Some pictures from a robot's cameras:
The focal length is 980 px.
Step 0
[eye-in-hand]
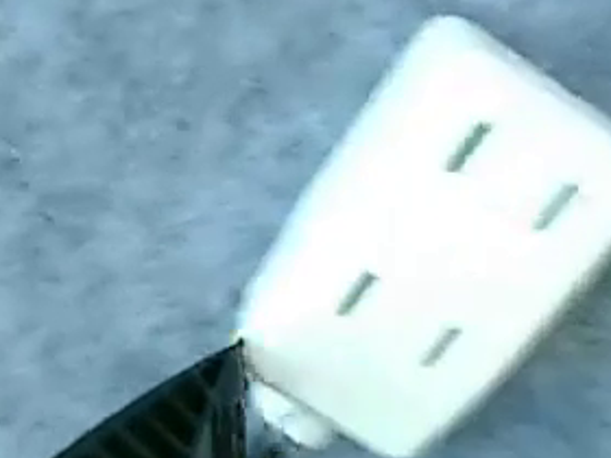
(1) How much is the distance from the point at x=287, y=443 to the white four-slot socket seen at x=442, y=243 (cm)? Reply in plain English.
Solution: The vector from the point at x=287, y=443 to the white four-slot socket seen at x=442, y=243 has a length of 5.1 centimeters.
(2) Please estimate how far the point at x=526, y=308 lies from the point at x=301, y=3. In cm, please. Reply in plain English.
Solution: The point at x=526, y=308 and the point at x=301, y=3 are 4.6 centimeters apart.
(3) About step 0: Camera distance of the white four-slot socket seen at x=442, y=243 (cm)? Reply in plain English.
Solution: Measured from the camera, the white four-slot socket seen at x=442, y=243 is 11.2 centimeters away.
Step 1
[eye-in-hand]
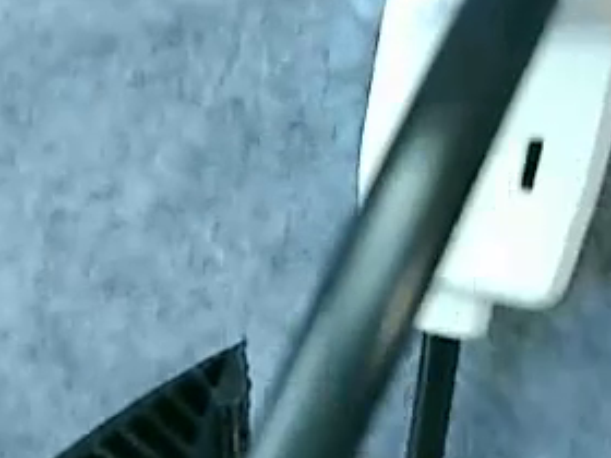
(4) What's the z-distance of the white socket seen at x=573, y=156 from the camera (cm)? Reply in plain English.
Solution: The white socket seen at x=573, y=156 sits 12.0 centimeters from the camera.
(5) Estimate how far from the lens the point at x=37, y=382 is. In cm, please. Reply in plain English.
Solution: Measured from the camera, the point at x=37, y=382 is 16.5 centimeters away.
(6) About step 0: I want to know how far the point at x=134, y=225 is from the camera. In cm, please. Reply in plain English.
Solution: Looking through the camera, the point at x=134, y=225 is about 13.4 centimeters away.
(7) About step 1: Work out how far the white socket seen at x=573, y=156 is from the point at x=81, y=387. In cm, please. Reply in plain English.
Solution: The real-world distance between the white socket seen at x=573, y=156 and the point at x=81, y=387 is approximately 8.9 centimeters.
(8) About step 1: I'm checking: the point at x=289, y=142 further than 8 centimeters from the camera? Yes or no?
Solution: Yes.
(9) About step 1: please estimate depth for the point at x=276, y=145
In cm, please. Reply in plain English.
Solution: Along the camera's viewing axis, the point at x=276, y=145 is 14.6 centimeters out.
